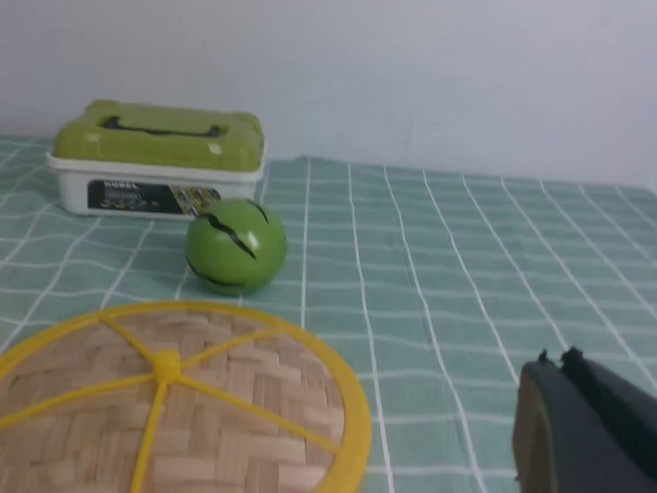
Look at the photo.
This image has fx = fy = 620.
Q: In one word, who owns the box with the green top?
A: Unknown
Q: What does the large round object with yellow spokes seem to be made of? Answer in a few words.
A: Woven bamboo or similar strips
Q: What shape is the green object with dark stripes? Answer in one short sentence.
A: It is round like a ball.
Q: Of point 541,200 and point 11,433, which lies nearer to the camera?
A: Point 11,433 is in front.
